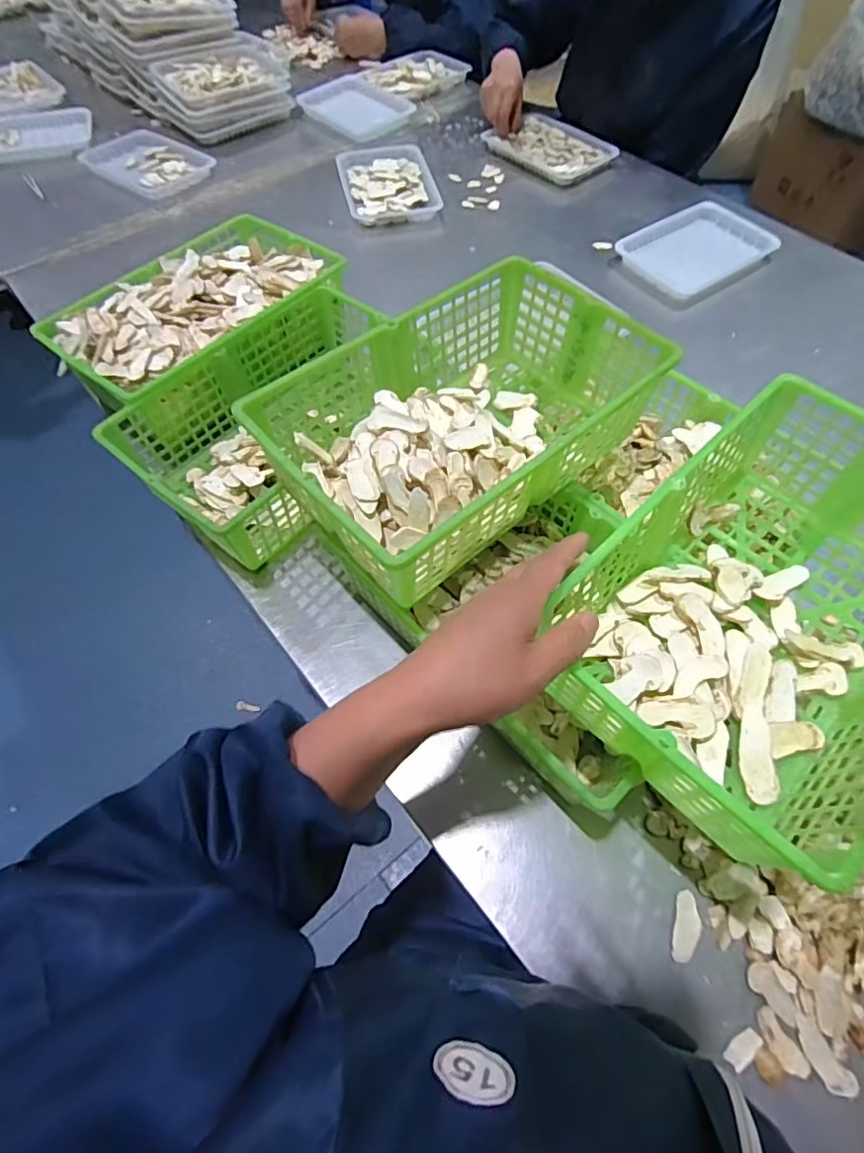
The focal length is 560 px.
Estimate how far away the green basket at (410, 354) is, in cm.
51.3
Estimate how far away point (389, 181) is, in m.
1.006
